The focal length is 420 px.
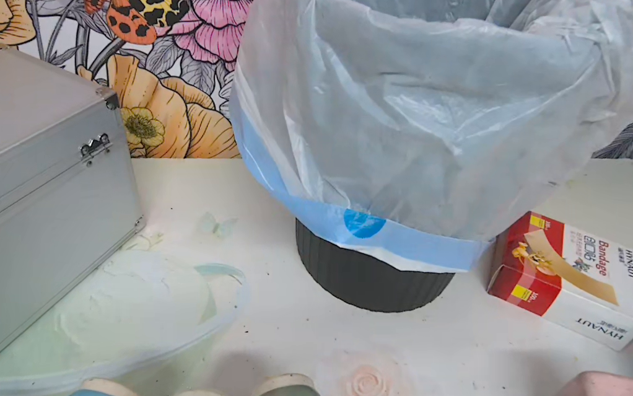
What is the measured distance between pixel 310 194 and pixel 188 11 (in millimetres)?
280

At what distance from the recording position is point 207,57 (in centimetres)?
50.9

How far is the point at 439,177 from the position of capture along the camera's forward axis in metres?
0.284

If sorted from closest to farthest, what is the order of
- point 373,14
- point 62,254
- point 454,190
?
point 373,14 → point 454,190 → point 62,254

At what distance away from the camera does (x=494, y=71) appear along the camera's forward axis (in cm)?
23.9

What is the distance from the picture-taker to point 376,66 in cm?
25.7

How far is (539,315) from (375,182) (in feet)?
0.890

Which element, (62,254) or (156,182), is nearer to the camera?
(62,254)

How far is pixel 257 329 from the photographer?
1.310ft

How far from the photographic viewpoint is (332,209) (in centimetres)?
32.2

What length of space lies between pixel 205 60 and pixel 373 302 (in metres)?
0.333

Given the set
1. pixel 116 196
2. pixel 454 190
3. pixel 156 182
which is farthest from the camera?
pixel 156 182

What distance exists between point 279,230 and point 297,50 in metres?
0.251

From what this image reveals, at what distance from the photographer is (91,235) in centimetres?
40.6

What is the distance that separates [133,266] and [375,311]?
0.258 metres

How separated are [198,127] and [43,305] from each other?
278mm

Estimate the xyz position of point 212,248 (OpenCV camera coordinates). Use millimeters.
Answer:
(-119, 53, 468)

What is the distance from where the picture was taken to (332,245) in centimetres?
39.2

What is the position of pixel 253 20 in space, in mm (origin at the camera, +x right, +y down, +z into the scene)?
(-55, -140, 355)

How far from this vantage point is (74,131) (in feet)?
1.149

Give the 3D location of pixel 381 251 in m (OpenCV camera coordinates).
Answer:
(0.051, 0.040, 0.336)

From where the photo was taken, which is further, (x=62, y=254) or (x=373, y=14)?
(x=62, y=254)

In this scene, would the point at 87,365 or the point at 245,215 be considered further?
the point at 245,215
